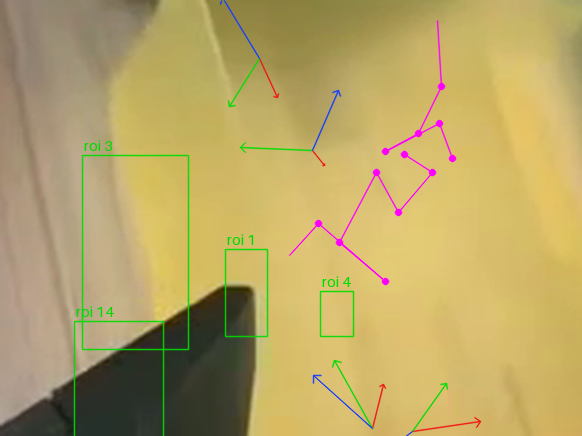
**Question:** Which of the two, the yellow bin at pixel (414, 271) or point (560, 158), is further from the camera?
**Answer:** For the yellow bin at pixel (414, 271) versus point (560, 158), the deeper object is point (560, 158).

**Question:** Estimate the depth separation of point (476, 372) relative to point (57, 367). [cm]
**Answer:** Along the viewing axis, point (476, 372) lies beyond point (57, 367) by 10.0 centimetres.

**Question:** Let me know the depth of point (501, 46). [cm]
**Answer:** The z-distance from the camera to point (501, 46) is 39.4 centimetres.

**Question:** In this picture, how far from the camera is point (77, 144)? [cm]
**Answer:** The scene depth at point (77, 144) is 28.1 centimetres.

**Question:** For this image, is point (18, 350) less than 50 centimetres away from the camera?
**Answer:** yes

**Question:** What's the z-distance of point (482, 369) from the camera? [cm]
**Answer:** Point (482, 369) lies at roughly 35.7 centimetres from the camera.

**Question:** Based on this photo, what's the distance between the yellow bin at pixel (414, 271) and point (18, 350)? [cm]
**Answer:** The straight-line distance between the yellow bin at pixel (414, 271) and point (18, 350) is 15.8 centimetres.

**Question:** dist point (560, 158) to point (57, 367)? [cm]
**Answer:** From point (560, 158) to point (57, 367) it is 27.0 centimetres.

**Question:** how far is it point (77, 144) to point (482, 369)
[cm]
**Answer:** The direct distance between point (77, 144) and point (482, 369) works out to 17.9 centimetres.

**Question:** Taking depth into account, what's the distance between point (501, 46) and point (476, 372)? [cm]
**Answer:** Going straight from point (501, 46) to point (476, 372) covers 14.3 centimetres.

